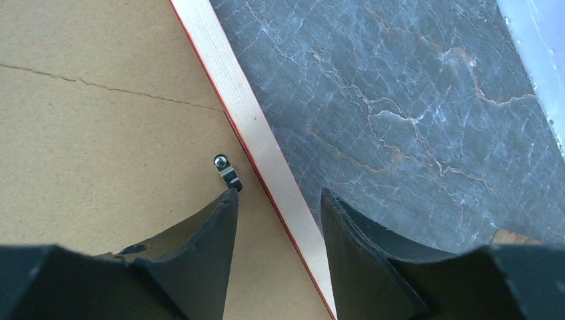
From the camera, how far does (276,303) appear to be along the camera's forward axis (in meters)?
0.175

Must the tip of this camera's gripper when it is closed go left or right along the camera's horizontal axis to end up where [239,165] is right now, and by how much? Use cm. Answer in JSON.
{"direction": "left", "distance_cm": 2.2}

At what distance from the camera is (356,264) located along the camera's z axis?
80 mm

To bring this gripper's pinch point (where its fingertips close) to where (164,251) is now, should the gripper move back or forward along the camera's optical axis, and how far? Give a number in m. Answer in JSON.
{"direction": "back", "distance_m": 0.078}

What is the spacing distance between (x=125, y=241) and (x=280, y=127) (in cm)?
10.2

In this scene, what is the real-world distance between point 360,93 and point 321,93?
0.028 metres

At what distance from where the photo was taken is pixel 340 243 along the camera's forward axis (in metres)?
0.099

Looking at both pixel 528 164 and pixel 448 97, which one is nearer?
pixel 448 97

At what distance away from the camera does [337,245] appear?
0.343 feet

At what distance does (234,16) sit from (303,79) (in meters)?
0.051

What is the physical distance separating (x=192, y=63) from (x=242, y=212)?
0.083 m

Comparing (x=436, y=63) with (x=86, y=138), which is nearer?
(x=86, y=138)

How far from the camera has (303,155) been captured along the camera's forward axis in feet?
0.581

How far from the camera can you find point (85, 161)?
134 millimetres

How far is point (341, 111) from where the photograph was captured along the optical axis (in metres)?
0.182

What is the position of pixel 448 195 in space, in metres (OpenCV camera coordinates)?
(0.129, 0.026, 0.220)

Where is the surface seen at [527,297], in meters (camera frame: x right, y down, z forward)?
(0.026, 0.014, 0.030)

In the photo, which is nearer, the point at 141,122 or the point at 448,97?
the point at 141,122

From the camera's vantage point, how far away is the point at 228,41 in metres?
0.139

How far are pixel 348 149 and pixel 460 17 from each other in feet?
0.415

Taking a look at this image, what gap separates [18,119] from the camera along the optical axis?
12.6 centimetres

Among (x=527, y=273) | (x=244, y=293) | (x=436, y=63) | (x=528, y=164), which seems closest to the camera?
(x=527, y=273)

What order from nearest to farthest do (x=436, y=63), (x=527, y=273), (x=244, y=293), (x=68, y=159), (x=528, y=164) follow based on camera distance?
1. (x=527, y=273)
2. (x=68, y=159)
3. (x=244, y=293)
4. (x=436, y=63)
5. (x=528, y=164)

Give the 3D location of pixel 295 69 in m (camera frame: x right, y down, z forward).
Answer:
(0.008, -0.054, 0.168)

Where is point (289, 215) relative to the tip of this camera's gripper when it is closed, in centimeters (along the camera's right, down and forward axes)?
(0.6, 1.4, 1.5)

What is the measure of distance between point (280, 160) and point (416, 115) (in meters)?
0.108

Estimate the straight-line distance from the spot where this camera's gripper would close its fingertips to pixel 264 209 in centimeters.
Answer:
2.1
